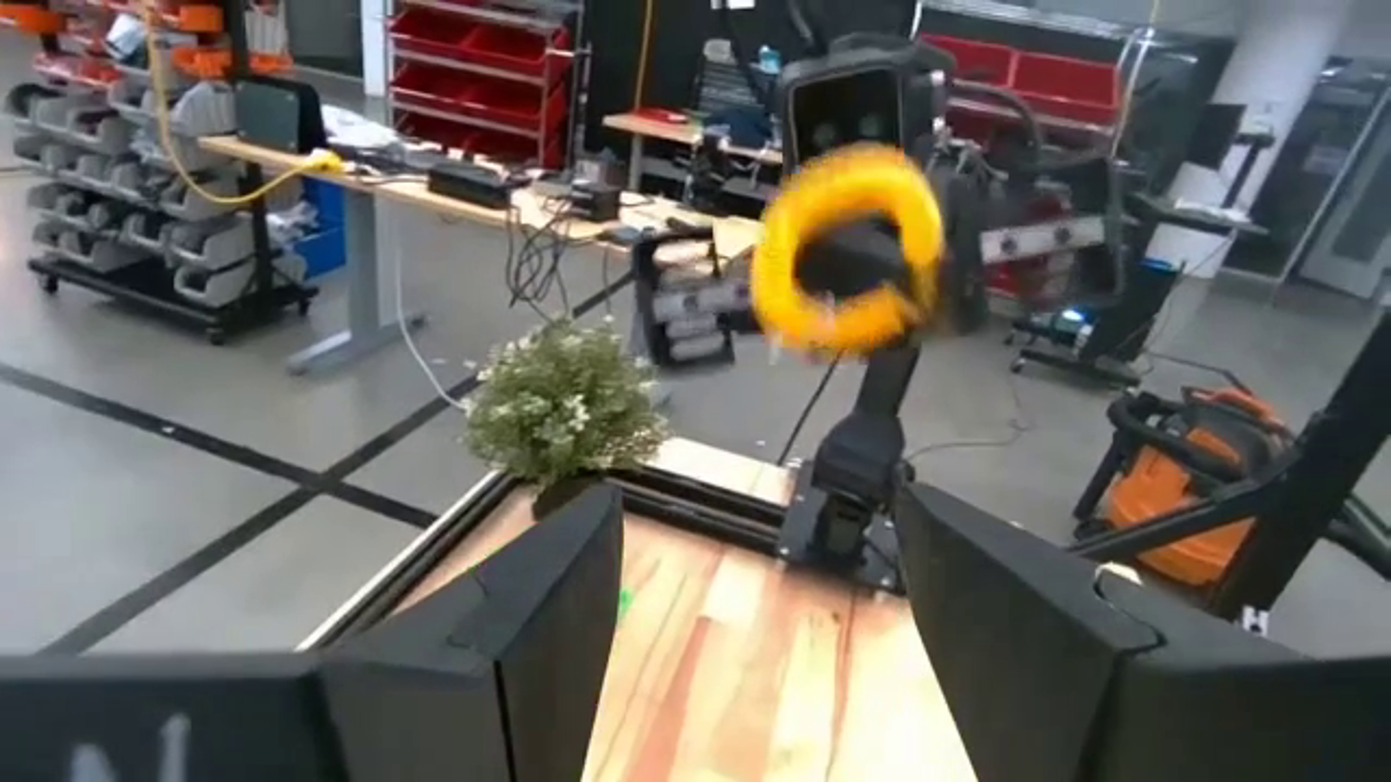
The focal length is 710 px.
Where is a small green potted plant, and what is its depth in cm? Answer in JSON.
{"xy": [561, 407], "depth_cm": 64.4}
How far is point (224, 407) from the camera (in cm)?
234.9
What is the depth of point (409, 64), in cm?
498.3
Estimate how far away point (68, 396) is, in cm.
225.1
